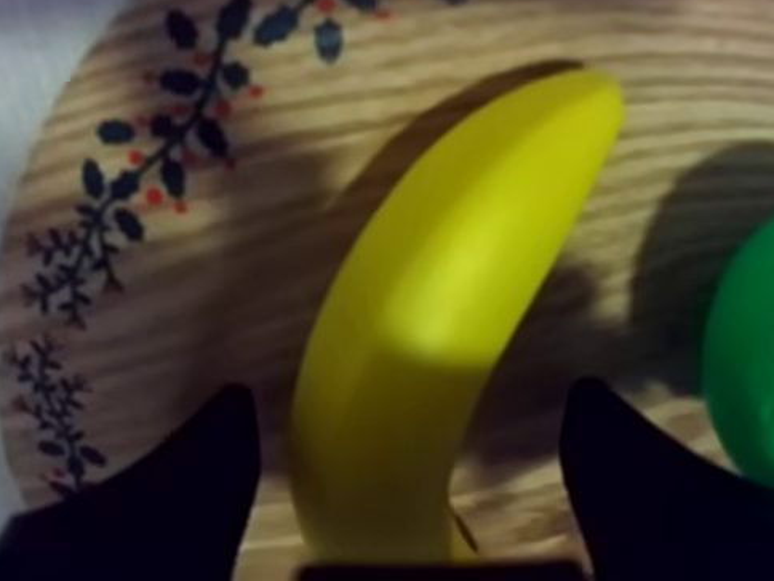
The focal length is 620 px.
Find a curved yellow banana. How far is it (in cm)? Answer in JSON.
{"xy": [456, 247], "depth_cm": 9.6}
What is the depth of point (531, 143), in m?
0.098
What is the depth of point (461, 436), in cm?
11.0
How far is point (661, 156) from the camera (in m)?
0.127
